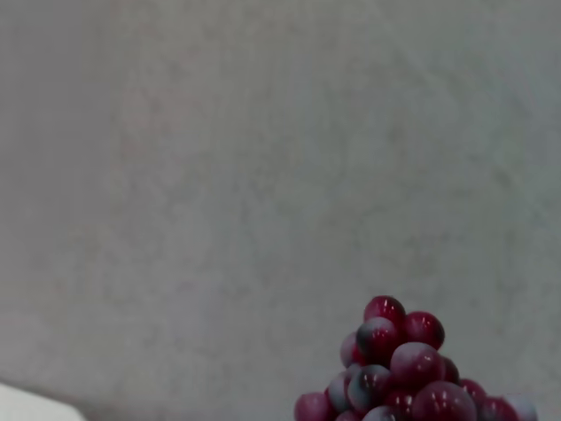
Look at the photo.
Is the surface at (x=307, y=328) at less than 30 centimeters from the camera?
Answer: no
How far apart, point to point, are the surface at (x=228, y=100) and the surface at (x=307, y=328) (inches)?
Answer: approx. 9.3 inches
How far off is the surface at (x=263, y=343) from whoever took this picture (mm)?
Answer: approx. 532 millimeters
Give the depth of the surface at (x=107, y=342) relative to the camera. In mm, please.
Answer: approx. 596 millimeters
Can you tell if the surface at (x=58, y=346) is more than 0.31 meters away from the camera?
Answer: yes
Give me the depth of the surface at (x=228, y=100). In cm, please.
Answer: approx. 52.9 centimeters
